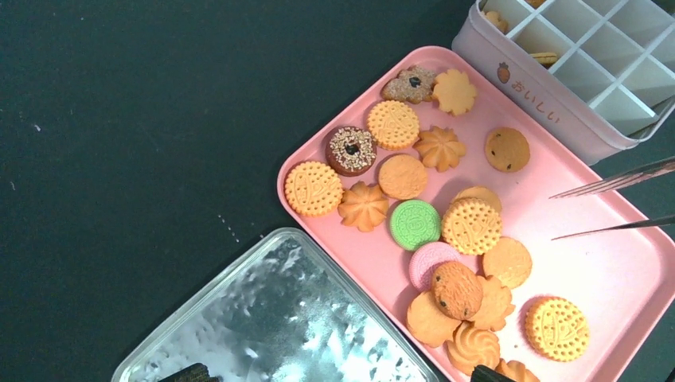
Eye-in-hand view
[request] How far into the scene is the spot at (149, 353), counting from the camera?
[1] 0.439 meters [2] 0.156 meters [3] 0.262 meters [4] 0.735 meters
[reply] [3] 0.262 meters
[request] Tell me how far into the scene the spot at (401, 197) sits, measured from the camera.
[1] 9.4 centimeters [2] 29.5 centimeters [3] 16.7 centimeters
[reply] [2] 29.5 centimeters
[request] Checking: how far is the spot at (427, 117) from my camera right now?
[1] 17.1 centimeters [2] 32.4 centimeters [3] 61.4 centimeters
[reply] [2] 32.4 centimeters
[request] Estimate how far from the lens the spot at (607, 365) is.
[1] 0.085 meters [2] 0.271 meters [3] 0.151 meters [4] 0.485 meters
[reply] [2] 0.271 meters
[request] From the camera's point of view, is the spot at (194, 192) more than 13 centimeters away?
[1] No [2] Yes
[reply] [2] Yes
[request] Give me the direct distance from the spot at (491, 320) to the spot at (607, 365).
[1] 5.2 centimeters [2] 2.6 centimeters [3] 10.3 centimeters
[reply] [3] 10.3 centimeters
